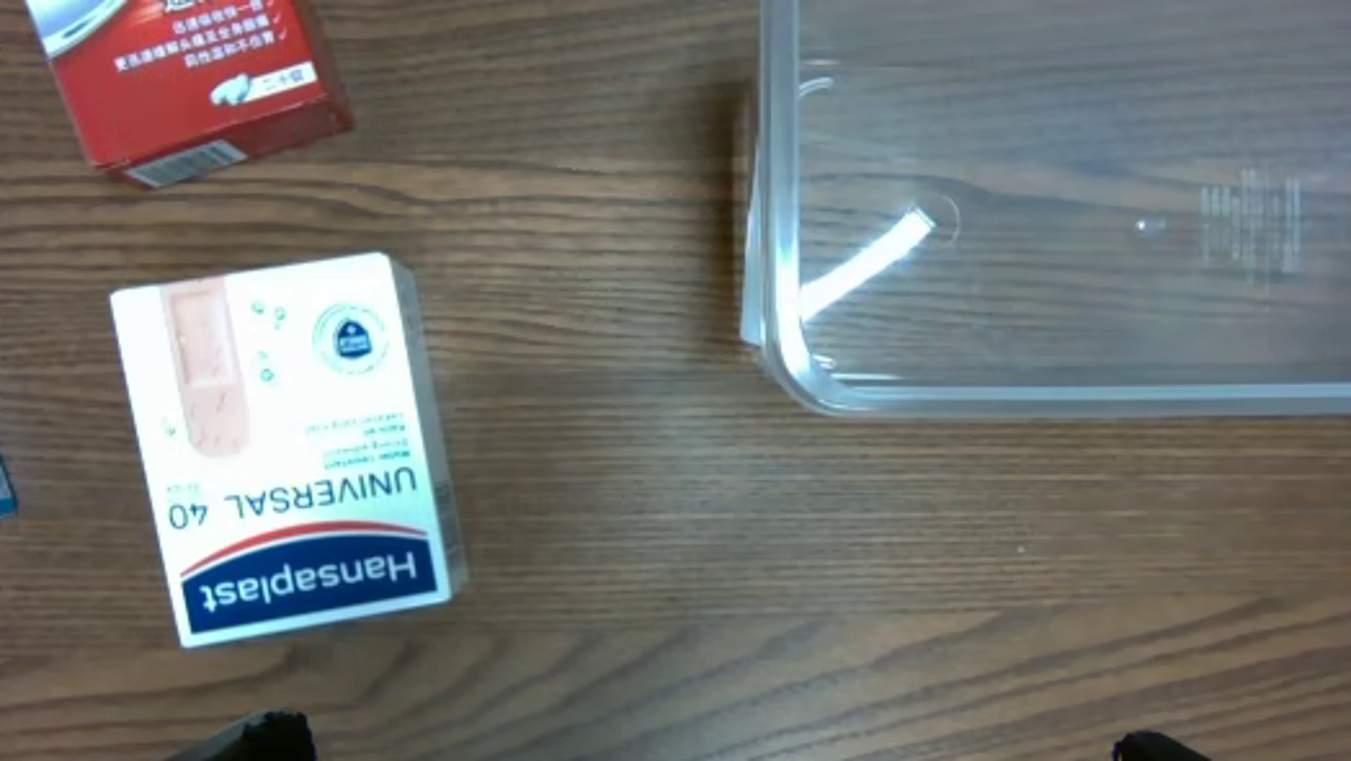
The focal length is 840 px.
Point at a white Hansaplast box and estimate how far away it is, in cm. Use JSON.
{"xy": [277, 357], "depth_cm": 24.6}
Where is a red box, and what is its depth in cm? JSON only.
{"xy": [197, 78], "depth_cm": 24.4}
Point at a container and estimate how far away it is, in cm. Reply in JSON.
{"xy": [1143, 207], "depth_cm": 30.6}
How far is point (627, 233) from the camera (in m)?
0.287
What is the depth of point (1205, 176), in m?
0.308
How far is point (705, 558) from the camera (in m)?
0.298
